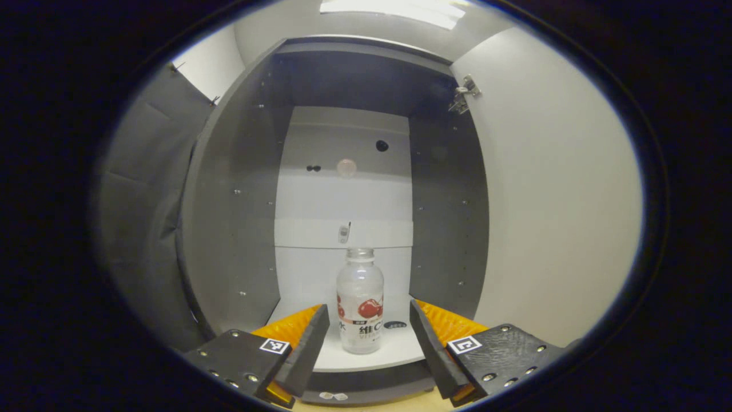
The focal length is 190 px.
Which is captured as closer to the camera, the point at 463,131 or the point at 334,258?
the point at 463,131

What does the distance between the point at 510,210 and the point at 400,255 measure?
35.4 centimetres

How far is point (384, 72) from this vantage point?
0.292m

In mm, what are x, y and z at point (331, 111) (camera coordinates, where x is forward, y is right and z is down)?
(491, -107, -348)

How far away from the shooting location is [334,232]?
1.528 feet

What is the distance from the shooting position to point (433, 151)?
0.392m

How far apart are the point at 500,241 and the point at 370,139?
1.498ft

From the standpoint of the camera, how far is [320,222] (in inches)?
18.11

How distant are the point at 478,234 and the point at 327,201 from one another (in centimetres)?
36.3

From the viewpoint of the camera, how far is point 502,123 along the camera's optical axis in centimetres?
17.9

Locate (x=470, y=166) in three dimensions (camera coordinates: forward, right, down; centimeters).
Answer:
(26.8, 17.8, -8.2)

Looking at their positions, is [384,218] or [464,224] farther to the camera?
[384,218]

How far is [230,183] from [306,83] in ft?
1.141

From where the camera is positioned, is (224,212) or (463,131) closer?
(224,212)

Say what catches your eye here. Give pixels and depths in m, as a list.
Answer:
- metal hinge (460,92): 0.243 m
- bottle (360,300): 0.207 m
- open cabinet (239,189): 0.220 m

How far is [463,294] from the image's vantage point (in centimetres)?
25.8

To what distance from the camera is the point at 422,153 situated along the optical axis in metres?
0.452

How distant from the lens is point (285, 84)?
11.89 inches
